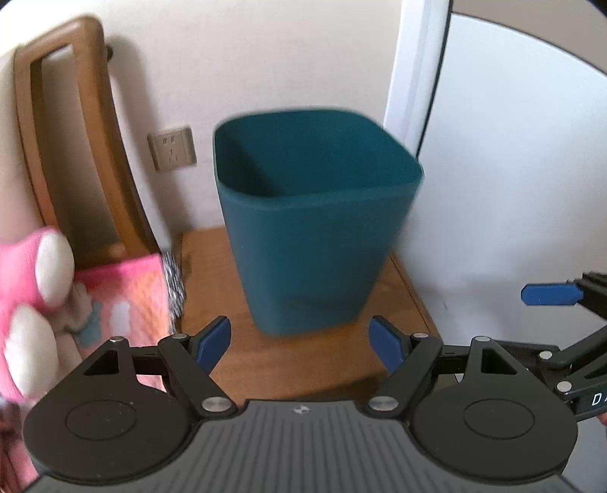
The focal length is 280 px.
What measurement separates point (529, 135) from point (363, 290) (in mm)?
348

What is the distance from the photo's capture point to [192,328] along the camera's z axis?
1.513 feet

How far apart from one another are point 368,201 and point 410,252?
46.6cm

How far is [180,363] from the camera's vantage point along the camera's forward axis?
76 mm

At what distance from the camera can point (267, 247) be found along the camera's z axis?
28.2 centimetres

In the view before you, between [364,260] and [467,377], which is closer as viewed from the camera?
[467,377]

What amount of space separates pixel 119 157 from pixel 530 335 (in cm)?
71.6

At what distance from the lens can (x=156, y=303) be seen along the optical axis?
1.552 ft

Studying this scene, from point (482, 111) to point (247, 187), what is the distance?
0.418 m

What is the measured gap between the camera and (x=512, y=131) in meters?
0.310

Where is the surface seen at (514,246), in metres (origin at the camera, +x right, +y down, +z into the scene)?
(0.337, -0.010, 0.357)

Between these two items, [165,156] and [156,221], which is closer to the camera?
[165,156]

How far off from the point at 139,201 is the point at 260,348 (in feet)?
1.114

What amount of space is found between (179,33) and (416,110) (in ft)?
1.550

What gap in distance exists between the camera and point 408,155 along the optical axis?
319 mm

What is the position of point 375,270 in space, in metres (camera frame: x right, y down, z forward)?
(0.098, 0.024, 0.374)

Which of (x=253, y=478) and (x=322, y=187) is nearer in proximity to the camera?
(x=253, y=478)

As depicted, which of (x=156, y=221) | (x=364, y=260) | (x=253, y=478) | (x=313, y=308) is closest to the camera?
(x=253, y=478)

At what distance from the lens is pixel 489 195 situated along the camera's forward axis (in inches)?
15.54

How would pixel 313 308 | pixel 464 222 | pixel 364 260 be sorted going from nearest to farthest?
pixel 364 260
pixel 313 308
pixel 464 222

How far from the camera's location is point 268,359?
1.445 ft

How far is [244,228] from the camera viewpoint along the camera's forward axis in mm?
269

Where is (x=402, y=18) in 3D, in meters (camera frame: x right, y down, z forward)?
(0.198, -0.463, 0.389)
